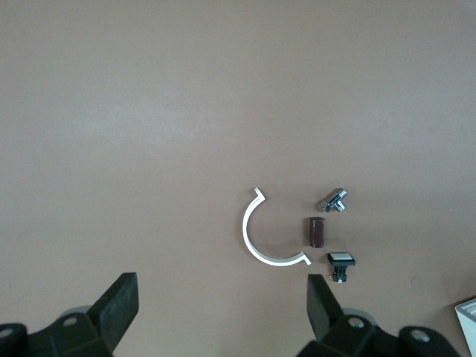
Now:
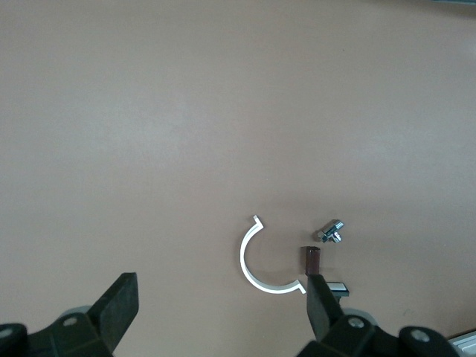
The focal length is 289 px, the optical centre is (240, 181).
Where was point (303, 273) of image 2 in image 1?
[308, 244]
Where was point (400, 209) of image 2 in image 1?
[404, 175]
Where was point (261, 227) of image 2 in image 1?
[263, 199]
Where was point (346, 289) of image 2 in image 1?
[352, 259]
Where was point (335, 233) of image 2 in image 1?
[339, 202]
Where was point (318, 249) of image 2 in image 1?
[322, 219]
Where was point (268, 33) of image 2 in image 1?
out of view
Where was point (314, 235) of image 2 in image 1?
[317, 205]
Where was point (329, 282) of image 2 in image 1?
[334, 254]
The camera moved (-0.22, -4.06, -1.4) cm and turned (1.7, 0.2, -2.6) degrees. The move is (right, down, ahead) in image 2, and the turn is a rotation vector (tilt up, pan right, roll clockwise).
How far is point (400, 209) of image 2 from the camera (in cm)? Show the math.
Match in image 1: (404, 175)
Lens distortion: small
With the camera's turn undone = (404, 175) rotated by (-1.7, -0.2, 2.6) degrees = (403, 191)
Parallax in y = 191 - 209 = -18 px
Pixels from centre = 191 - 181 = 10 px
Depth = (focal length * move down - pixels from centre * move ahead) / parallax = (289 * (-4.06) - 10 * (-1.4)) / (-18) = (-1173.34 - (-14)) / (-18) = -1159.34 / (-18) = 64.4 cm
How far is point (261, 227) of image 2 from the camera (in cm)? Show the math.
Match in image 1: (263, 199)
Lens distortion: small
With the camera's turn undone = (263, 199) rotated by (-1.7, -0.2, 2.6) degrees = (261, 209)
Parallax in y = 209 - 227 = -18 px
Pixels from centre = 209 - 181 = 28 px
Depth = (focal length * move down - pixels from centre * move ahead) / parallax = (289 * (-4.06) - 28 * (-1.4)) / (-18) = (-1173.34 - (-39.2)) / (-18) = -1134.14 / (-18) = 63.0 cm
